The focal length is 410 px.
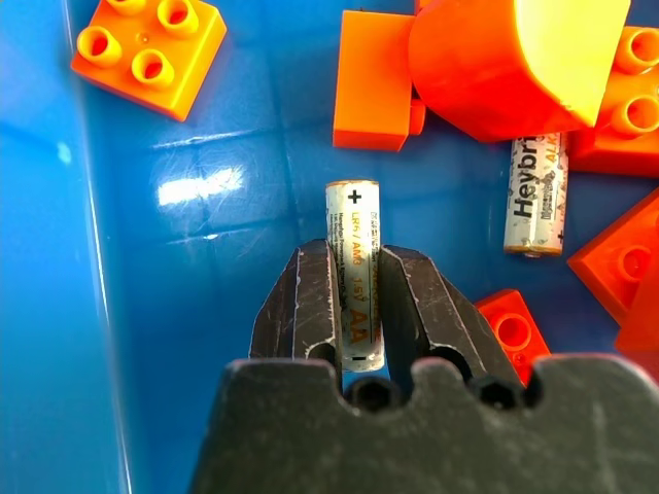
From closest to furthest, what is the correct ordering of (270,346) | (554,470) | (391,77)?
1. (554,470)
2. (270,346)
3. (391,77)

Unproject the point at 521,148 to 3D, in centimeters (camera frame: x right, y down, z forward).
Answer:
(5.2, -2.6, 10.8)

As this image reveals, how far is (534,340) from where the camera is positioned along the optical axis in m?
0.101

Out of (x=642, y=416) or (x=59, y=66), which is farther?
(x=59, y=66)

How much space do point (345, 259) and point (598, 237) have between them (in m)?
0.071

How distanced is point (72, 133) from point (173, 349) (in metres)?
0.066

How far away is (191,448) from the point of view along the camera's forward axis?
0.358 feet

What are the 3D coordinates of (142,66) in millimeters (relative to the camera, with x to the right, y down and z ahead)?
(-48, -47, 106)

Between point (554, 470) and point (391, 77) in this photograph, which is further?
point (391, 77)

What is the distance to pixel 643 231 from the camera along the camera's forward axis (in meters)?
0.104

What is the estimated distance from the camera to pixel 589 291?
113mm

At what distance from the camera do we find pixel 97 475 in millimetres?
100

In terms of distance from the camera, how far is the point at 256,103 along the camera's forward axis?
0.386 feet

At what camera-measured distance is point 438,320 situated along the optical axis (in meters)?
0.073

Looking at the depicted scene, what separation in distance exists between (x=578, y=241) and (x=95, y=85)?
146 millimetres

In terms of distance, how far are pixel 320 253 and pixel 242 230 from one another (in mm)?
26

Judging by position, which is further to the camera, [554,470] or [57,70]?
[57,70]

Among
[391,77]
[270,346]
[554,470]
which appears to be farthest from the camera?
[391,77]

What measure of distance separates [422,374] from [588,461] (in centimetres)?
2.2

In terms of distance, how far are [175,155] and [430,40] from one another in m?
0.075

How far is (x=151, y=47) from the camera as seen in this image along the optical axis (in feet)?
0.351

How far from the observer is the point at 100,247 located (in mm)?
114

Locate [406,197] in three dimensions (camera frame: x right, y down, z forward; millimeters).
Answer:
(23, -14, 115)
